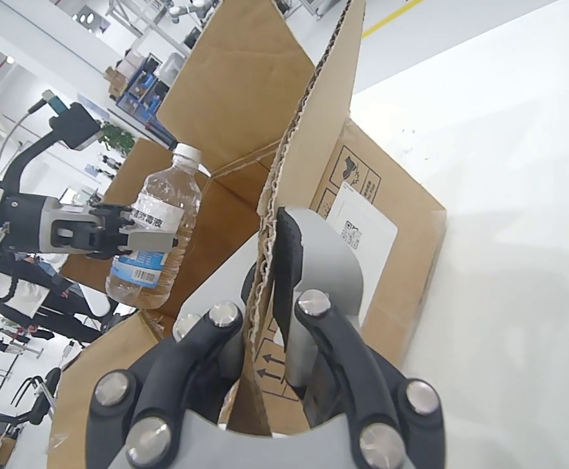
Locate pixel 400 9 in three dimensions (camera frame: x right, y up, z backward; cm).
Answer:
(78.9, 153.7, -206.5)

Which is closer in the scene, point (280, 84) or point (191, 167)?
point (280, 84)

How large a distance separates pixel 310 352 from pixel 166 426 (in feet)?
0.129

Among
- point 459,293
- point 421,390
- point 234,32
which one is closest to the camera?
point 421,390

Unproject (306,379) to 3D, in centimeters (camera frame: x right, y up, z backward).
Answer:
(0.6, -4.1, -8.8)

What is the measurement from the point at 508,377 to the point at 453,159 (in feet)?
0.764

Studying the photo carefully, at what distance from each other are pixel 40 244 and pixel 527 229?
1.391 feet

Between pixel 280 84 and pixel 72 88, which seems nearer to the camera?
pixel 280 84

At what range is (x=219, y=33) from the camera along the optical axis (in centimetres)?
24.9

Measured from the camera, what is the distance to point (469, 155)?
0.339 meters

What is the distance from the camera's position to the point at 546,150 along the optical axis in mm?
277

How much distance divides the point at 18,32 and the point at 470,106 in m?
6.695

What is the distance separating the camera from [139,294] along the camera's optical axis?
313 mm

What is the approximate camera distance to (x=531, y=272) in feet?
0.805

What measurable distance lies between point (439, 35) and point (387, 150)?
1612 millimetres

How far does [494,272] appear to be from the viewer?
267 millimetres

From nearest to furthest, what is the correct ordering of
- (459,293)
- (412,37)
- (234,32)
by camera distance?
1. (234,32)
2. (459,293)
3. (412,37)

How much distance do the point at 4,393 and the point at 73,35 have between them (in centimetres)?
588.4

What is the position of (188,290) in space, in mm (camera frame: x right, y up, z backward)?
(-124, -72, -389)

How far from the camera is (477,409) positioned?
230 mm

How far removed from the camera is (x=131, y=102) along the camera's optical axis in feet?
18.391

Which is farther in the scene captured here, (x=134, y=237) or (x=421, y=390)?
(x=134, y=237)

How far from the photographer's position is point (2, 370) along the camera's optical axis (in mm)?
4604
